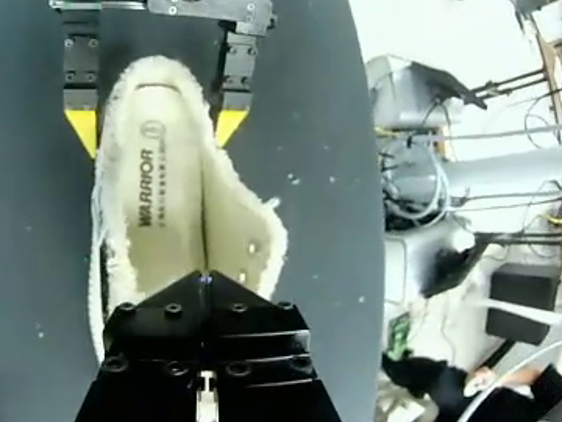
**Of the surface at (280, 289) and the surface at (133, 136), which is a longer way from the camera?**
The surface at (280, 289).

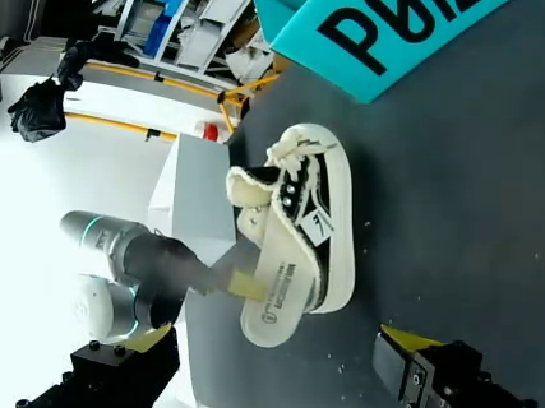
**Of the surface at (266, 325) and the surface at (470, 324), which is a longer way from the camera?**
The surface at (266, 325).

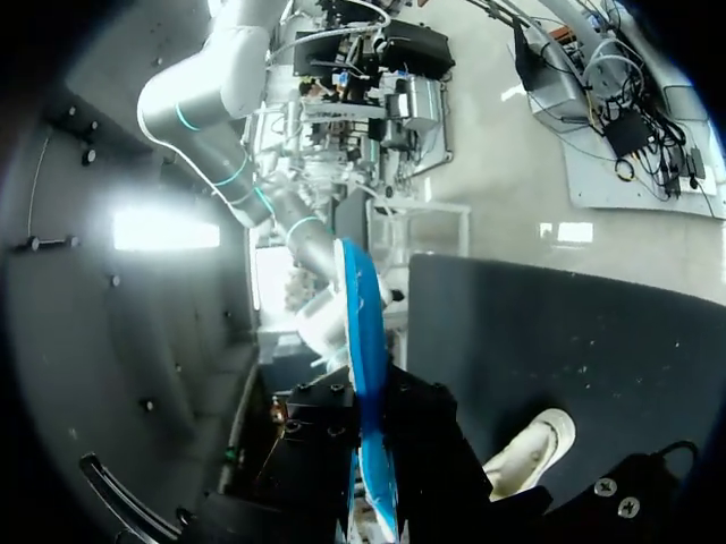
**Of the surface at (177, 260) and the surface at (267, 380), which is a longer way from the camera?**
The surface at (177, 260).

